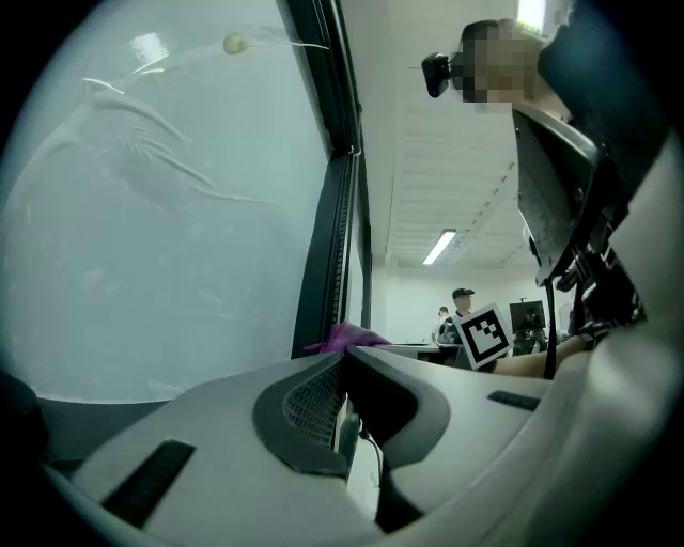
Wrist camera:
Who's farther from the camera here, the spot at pixel (277, 180) or the spot at pixel (295, 238)? Answer in a sentence. In this photo, of the spot at pixel (277, 180) and the spot at pixel (295, 238), the more distant one is the spot at pixel (295, 238).
Which is further off, the spot at pixel (224, 316) or the spot at pixel (339, 193)? Answer in a sentence. From the camera's viewpoint, the farther of the spot at pixel (224, 316) and the spot at pixel (339, 193) is the spot at pixel (339, 193).
Is the spot at pixel (236, 378) more remote from the camera than the spot at pixel (244, 202)? No
Estimate how far from the lens the spot at pixel (286, 192) is. [m] Answer in a sentence. From the lens, the spot at pixel (286, 192) is about 0.270 meters away.
Distance, the spot at pixel (286, 192) to the spot at pixel (295, 238) (m)? Answer in a sentence. Between the spot at pixel (286, 192) and the spot at pixel (295, 238), the distance is 0.089 meters.
Please estimate how far the spot at pixel (224, 316) lies from the spot at pixel (339, 193). [m] Answer in a sentence. The real-world distance between the spot at pixel (224, 316) and the spot at pixel (339, 193) is approximately 0.415 meters.
